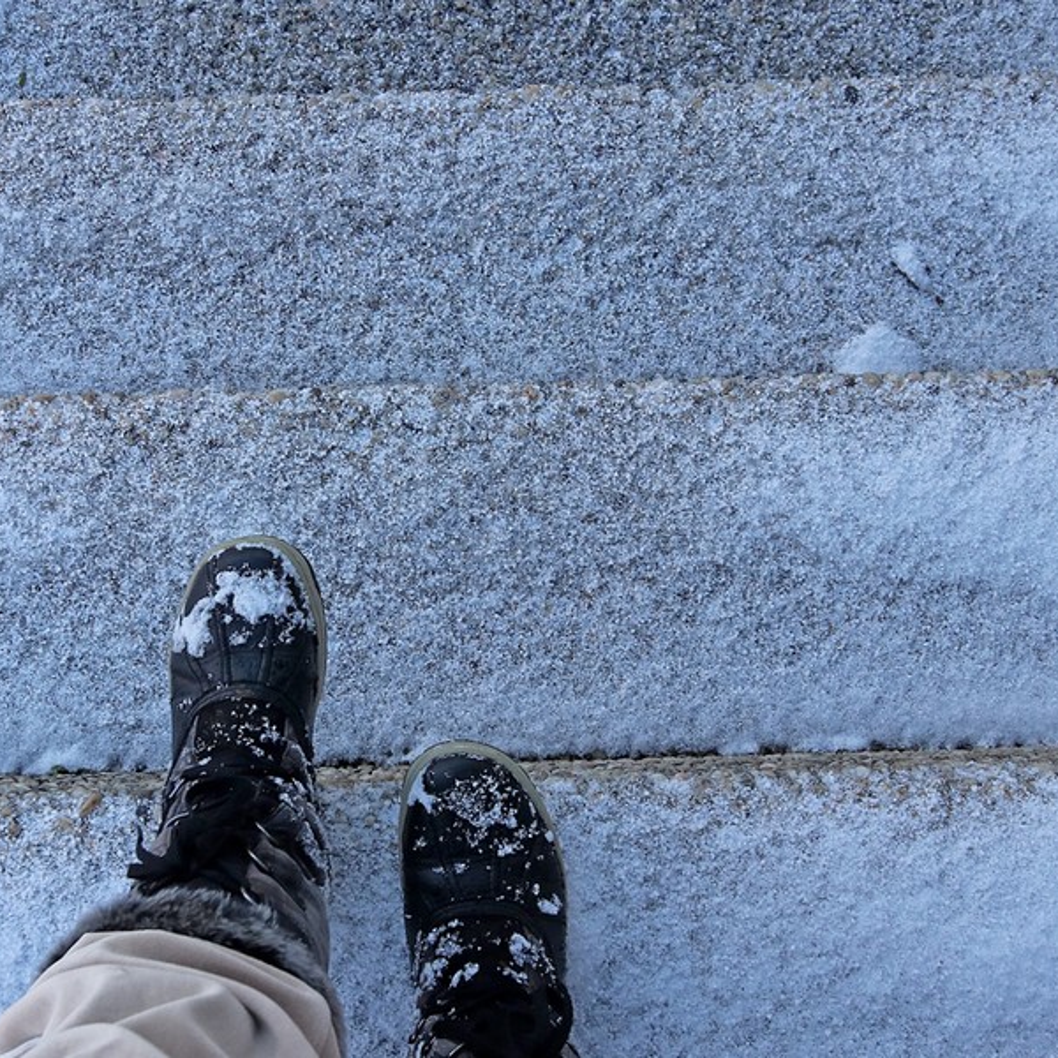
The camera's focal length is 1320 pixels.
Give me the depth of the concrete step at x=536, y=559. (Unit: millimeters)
Around 946 mm.

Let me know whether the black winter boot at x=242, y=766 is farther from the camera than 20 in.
Yes.

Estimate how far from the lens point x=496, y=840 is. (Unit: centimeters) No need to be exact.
Maybe 88 cm.

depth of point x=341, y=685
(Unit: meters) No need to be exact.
I'd estimate 0.95 m.

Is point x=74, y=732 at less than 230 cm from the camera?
Yes.

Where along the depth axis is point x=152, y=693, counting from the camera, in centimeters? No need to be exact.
About 96 cm from the camera.

